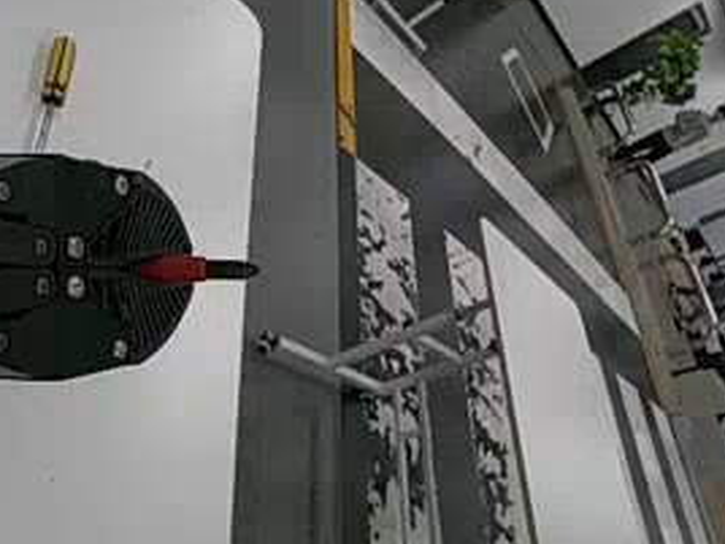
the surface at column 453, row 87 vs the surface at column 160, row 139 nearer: the surface at column 160, row 139
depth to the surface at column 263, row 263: 1.84 meters
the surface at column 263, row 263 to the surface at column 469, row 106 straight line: 2.89 meters
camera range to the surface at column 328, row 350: 1.93 meters
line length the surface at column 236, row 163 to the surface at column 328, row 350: 1.27 meters
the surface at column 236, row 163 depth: 0.72 meters
